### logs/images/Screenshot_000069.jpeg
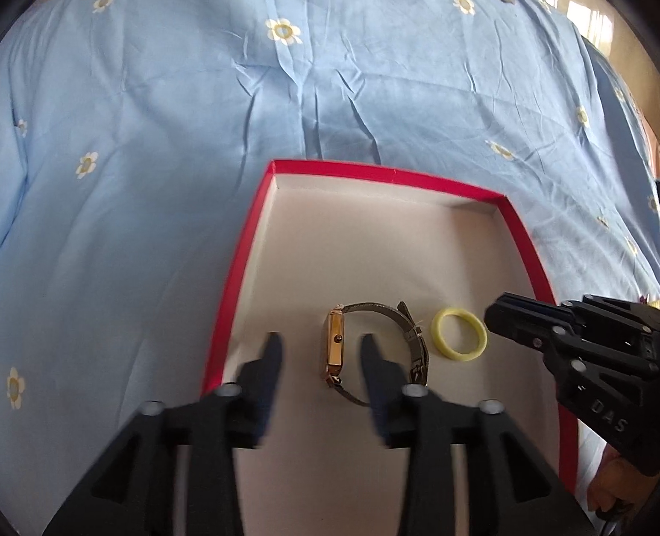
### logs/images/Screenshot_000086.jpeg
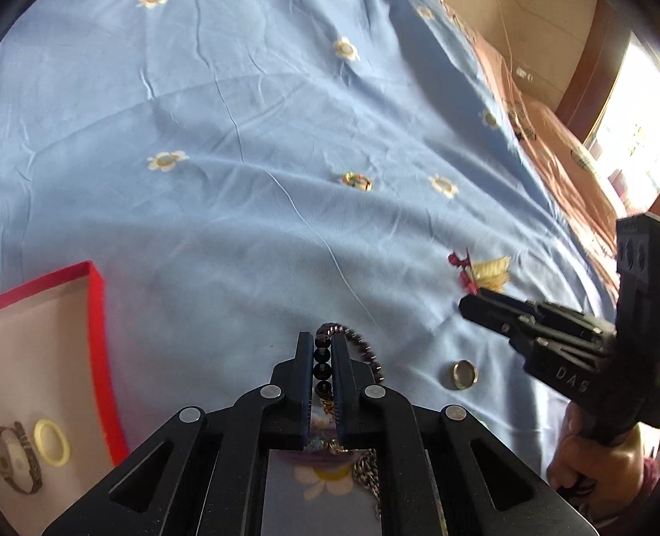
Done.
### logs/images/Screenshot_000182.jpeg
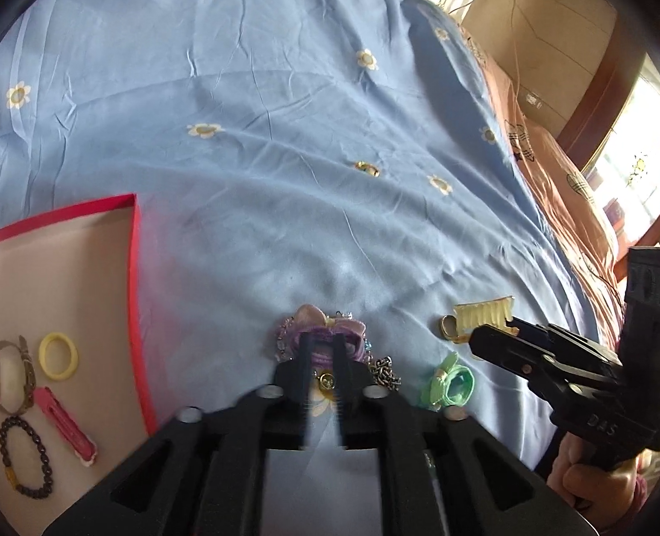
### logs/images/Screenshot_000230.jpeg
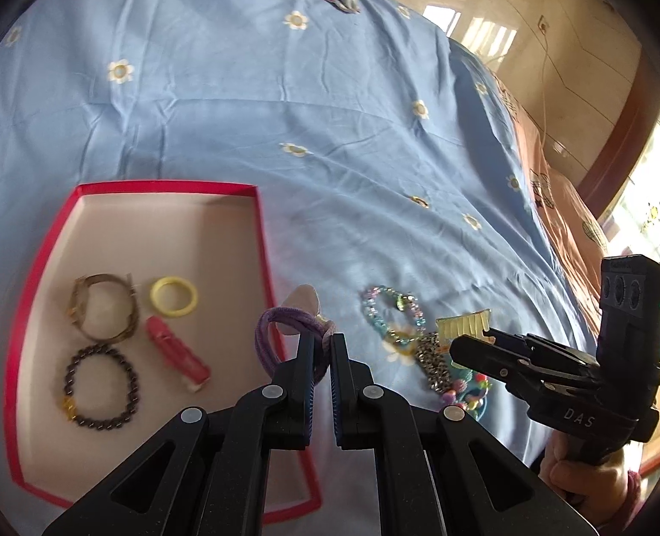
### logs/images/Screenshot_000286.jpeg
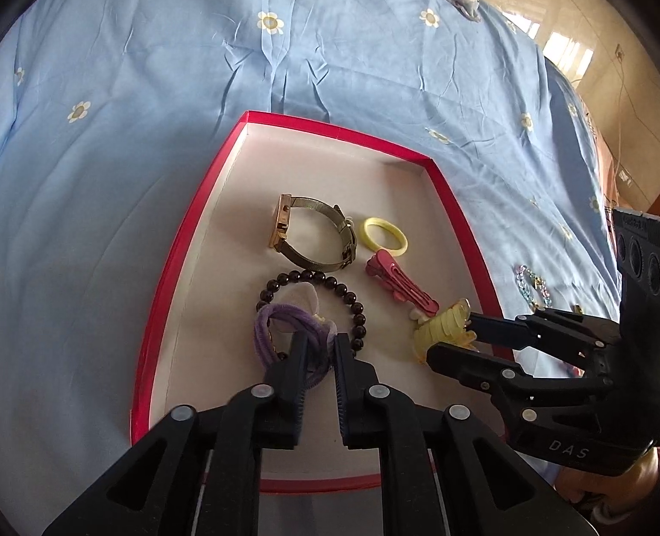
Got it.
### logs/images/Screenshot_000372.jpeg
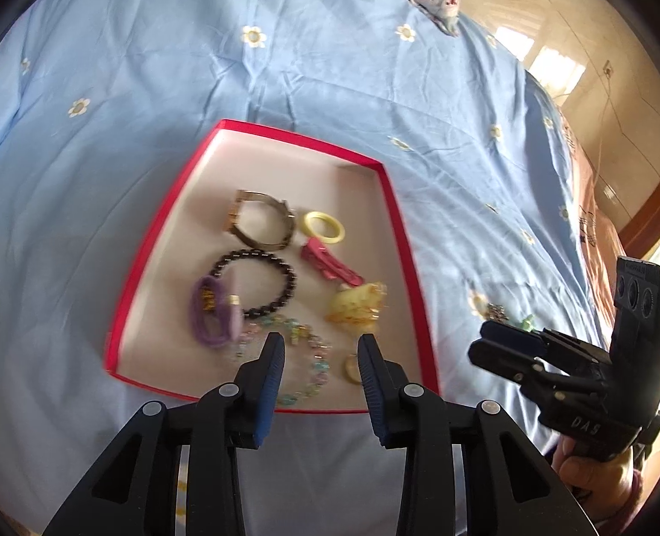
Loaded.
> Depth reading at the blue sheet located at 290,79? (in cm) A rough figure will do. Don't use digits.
Thirty-seven centimetres
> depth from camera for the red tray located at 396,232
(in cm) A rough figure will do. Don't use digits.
Twenty-six centimetres
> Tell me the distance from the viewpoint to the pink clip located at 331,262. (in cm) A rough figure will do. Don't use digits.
Twenty-two centimetres
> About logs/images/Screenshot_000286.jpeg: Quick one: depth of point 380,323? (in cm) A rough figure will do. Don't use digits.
Sixteen centimetres
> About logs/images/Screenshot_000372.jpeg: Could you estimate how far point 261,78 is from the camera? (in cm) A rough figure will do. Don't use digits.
Thirty-five centimetres
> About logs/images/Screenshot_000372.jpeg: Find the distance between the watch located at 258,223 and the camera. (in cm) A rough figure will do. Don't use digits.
Twenty-two centimetres
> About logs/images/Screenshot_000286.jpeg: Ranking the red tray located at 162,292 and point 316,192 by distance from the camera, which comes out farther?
Point 316,192
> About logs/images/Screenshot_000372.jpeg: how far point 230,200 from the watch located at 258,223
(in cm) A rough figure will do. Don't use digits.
Four centimetres
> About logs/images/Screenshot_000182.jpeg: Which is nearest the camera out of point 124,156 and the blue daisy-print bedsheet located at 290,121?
Point 124,156
